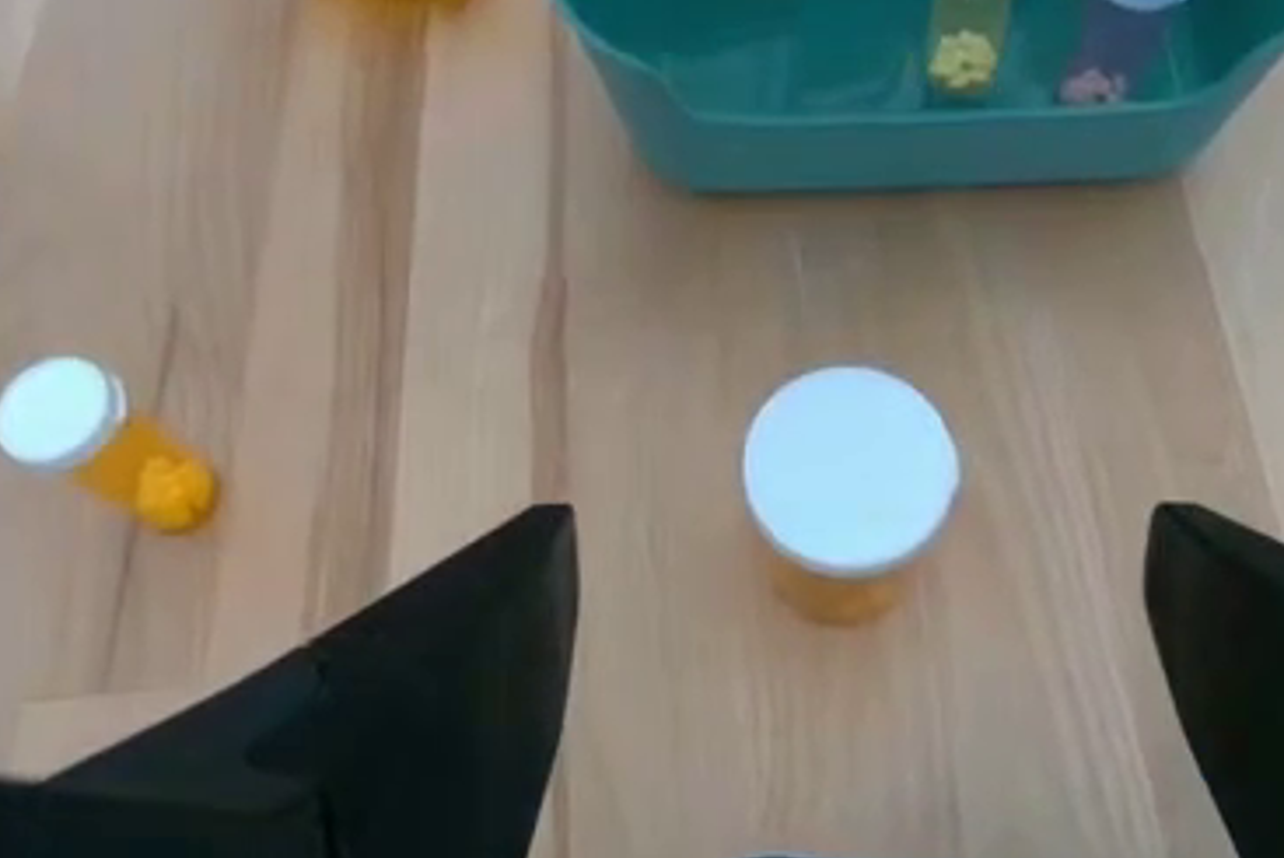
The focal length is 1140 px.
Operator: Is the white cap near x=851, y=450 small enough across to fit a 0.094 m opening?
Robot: yes
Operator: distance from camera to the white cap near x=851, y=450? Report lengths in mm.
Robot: About 238 mm.
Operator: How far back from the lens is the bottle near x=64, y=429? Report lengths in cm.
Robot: Close to 25.4 cm.
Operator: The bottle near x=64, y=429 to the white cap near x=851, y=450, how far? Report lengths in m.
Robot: About 0.177 m apart.
